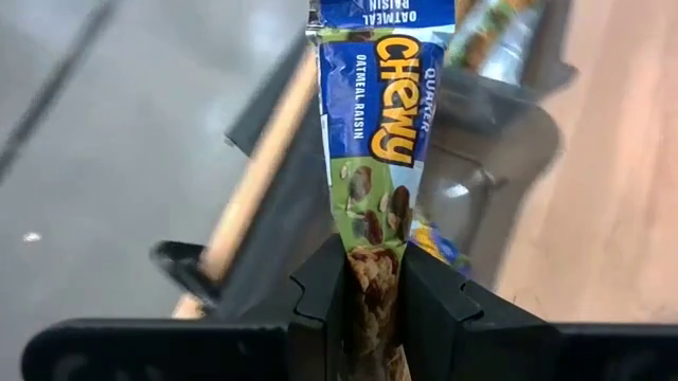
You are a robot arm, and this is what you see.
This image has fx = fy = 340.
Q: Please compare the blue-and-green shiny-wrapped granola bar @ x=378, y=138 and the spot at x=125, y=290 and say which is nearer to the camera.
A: the blue-and-green shiny-wrapped granola bar @ x=378, y=138
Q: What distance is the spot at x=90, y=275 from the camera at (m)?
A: 1.174 meters
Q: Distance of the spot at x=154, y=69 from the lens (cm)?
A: 138.6 centimeters
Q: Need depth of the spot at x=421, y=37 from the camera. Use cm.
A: 7.5 centimeters
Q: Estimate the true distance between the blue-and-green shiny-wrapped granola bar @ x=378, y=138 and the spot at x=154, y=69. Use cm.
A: 159.7 centimeters
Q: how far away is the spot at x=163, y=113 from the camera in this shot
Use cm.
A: 132.3 centimeters
